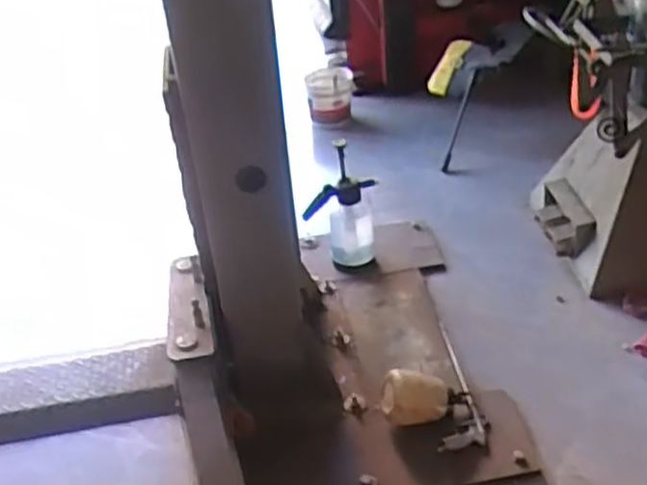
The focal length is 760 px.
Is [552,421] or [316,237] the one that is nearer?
[552,421]

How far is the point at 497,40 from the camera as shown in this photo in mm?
2727

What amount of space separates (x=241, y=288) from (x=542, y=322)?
29.59 inches

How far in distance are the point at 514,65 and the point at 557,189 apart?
69.9 centimetres

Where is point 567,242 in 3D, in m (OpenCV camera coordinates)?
(0.657, 0.000, 2.033)

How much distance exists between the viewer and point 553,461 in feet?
5.063

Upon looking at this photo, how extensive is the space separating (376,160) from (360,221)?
1.900 feet

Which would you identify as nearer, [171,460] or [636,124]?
[171,460]

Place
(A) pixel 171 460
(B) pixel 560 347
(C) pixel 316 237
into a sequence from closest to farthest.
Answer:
(A) pixel 171 460
(B) pixel 560 347
(C) pixel 316 237

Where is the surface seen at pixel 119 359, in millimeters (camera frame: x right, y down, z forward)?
(-477, 273, 1792)

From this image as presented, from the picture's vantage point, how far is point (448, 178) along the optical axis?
7.845 ft

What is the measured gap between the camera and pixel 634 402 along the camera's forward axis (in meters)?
1.668

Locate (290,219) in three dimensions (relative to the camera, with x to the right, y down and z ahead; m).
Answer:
(-0.065, -0.046, 1.536)

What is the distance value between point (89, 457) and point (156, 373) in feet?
0.745

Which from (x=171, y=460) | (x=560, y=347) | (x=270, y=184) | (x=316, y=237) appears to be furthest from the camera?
(x=316, y=237)

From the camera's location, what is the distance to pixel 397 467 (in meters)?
1.528

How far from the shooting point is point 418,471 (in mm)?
1521

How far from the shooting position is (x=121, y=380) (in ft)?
5.764

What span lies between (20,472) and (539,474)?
3.526 ft

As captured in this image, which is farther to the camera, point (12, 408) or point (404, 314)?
point (404, 314)

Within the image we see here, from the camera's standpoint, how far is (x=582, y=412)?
5.383 feet

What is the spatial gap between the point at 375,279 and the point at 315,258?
0.179 meters

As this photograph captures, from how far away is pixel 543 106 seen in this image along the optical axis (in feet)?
8.133
